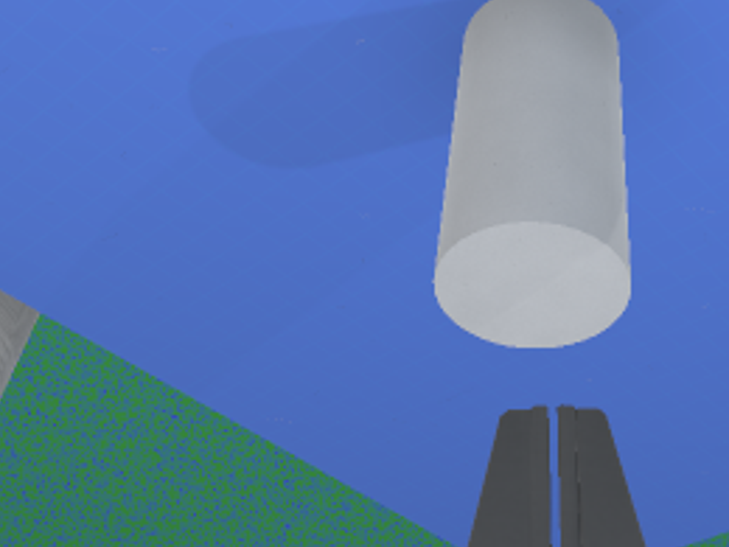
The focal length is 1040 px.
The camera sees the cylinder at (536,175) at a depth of 224 mm.
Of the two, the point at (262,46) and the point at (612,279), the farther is the point at (262,46).
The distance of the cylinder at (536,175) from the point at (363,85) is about 97 mm.
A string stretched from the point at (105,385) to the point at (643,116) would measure 1436 mm.
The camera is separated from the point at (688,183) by 318 mm.
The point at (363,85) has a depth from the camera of 307 mm.
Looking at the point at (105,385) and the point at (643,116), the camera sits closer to the point at (643,116).
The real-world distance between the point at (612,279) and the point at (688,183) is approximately 108 mm.
